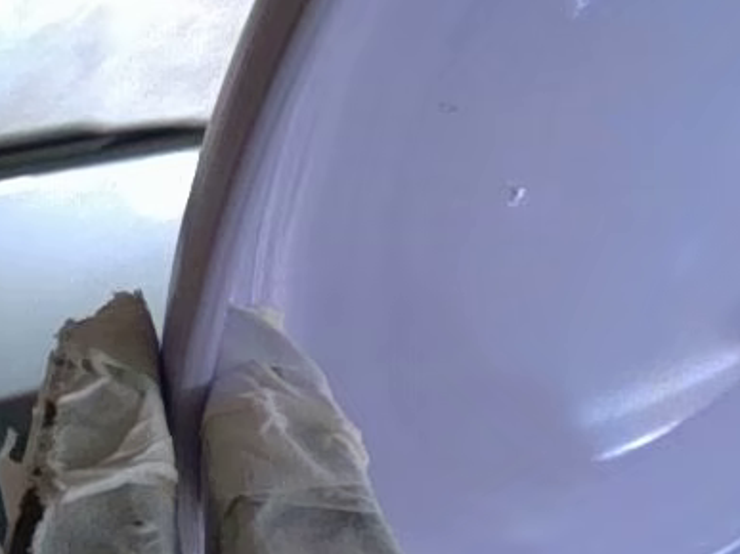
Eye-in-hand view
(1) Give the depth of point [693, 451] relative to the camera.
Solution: ~21.5 centimeters.
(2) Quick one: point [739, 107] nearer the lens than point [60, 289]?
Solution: Yes.
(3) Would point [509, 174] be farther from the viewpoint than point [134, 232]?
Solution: No.
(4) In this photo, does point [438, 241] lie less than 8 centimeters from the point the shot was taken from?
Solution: No.
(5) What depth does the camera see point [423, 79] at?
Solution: ~15.2 centimeters.
